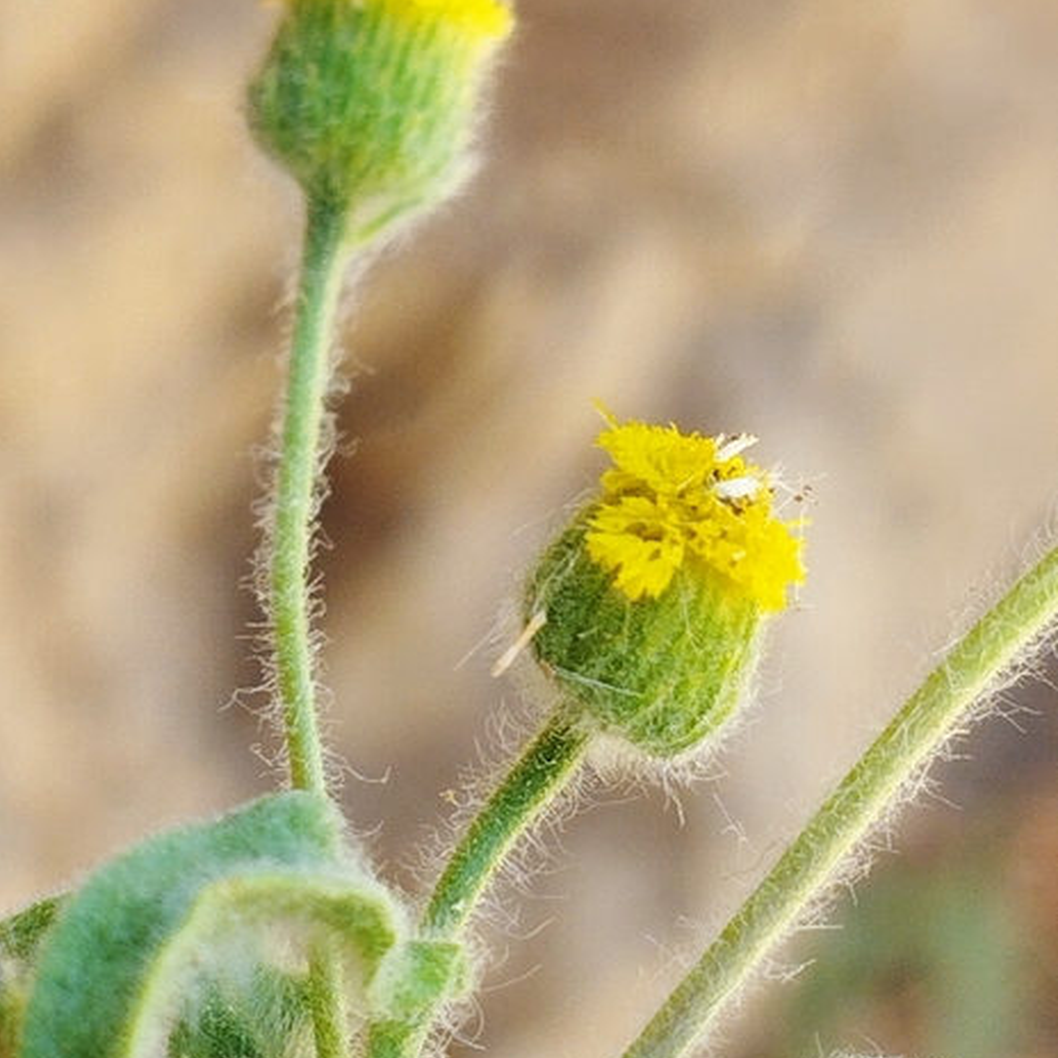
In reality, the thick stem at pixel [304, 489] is 1 mm wide.
